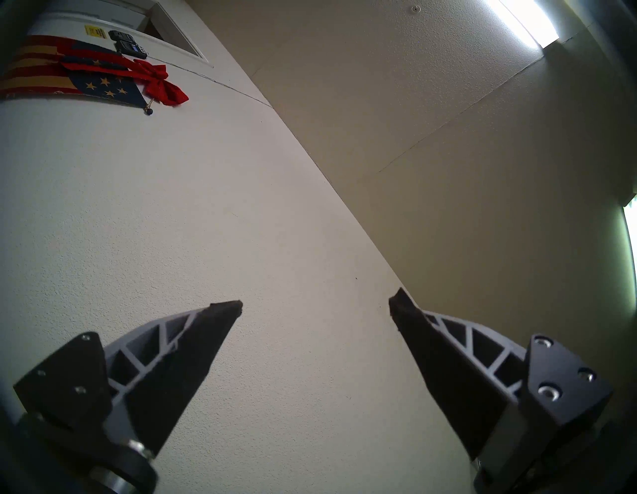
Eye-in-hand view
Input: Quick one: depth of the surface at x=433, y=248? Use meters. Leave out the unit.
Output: 1.78
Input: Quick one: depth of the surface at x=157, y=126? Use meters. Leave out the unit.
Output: 0.69
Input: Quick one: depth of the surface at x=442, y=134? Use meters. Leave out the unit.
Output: 1.57
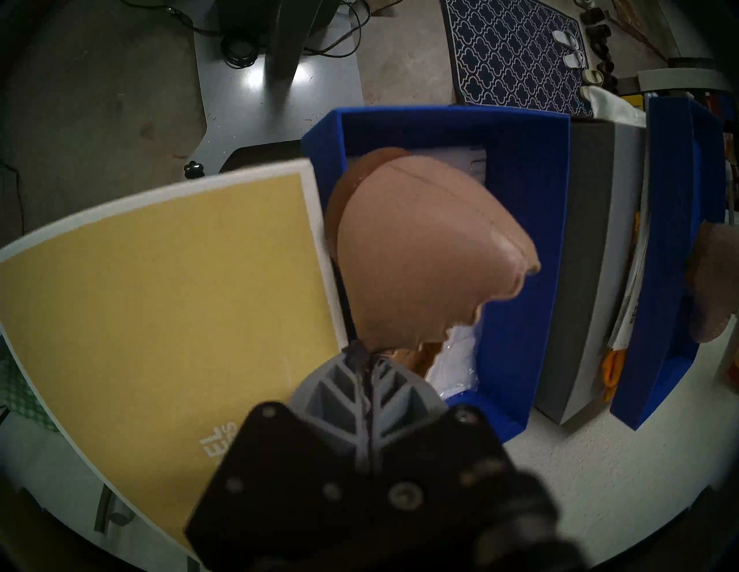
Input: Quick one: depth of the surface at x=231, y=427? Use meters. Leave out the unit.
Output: 0.12
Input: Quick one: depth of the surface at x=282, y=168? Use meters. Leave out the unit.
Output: 0.10
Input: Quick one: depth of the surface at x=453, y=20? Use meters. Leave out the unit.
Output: 1.07
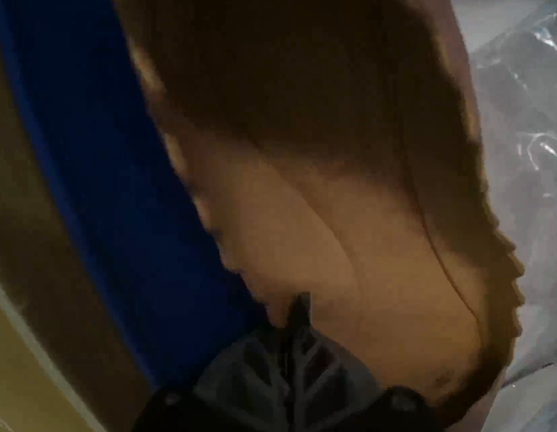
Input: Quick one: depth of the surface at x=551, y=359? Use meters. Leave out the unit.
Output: 0.13
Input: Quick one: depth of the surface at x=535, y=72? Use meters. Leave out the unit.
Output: 0.09
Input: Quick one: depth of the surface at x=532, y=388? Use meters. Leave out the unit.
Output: 0.14
